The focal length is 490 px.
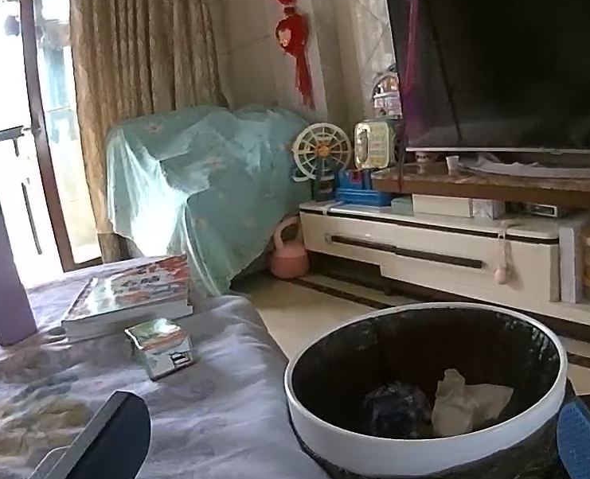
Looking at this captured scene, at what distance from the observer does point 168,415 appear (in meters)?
0.332

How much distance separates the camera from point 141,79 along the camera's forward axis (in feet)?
7.805

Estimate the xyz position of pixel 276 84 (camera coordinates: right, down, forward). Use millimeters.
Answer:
(-101, -764, 2354)

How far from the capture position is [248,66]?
99.84 inches

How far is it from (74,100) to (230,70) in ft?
2.944

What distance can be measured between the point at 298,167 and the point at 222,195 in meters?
0.325

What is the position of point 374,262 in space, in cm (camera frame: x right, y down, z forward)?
(26.9, 7.9, 164.9)

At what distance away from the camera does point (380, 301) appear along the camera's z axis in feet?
5.249

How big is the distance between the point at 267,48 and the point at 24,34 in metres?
1.282

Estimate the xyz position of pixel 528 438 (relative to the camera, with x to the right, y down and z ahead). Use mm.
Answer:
(122, 106, 225)

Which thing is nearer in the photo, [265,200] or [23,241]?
[265,200]

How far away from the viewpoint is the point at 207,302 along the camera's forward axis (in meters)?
0.526

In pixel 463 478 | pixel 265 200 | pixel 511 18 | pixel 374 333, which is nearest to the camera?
pixel 463 478

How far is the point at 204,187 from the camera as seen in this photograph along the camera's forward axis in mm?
1800

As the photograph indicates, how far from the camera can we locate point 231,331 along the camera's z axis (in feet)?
1.506

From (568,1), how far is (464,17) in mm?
366

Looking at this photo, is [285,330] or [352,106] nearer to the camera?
[285,330]

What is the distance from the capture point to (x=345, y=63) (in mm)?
2038

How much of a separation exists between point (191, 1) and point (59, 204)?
51.65 inches

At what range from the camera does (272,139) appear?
1973mm

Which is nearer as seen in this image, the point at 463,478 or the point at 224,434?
the point at 463,478

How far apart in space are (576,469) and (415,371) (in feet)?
1.043

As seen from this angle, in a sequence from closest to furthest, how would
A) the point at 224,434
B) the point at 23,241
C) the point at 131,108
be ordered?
the point at 224,434
the point at 131,108
the point at 23,241
